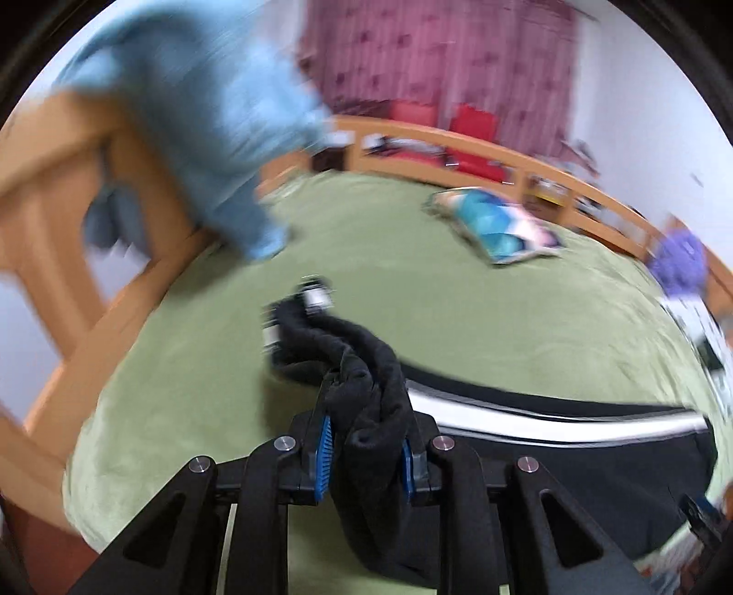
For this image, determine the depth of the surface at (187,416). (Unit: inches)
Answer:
10.5 inches
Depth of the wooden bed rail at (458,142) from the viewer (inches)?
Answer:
33.1 inches
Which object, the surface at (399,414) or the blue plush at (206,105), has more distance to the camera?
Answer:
the blue plush at (206,105)
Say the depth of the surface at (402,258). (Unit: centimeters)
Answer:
58.9 centimeters
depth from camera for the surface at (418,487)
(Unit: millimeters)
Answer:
66 millimeters
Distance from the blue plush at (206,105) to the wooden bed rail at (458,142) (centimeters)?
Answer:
90.7 centimeters
